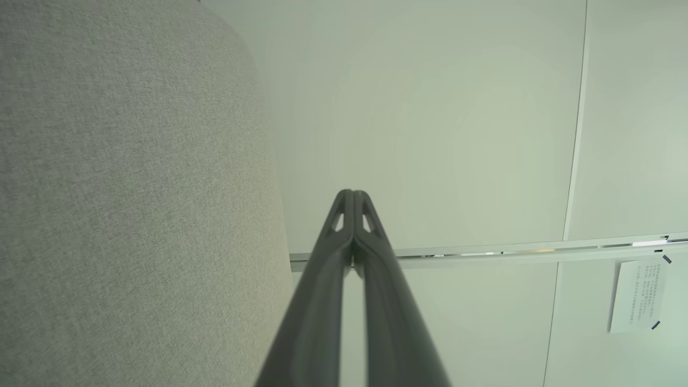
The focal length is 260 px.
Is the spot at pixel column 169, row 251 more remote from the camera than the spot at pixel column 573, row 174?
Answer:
No.
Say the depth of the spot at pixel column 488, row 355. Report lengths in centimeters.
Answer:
101.1
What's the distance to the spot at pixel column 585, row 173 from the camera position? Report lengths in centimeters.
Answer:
86.1
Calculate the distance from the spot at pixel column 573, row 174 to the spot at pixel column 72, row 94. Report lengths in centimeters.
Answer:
118.4
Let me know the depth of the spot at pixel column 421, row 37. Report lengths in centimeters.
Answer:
79.0
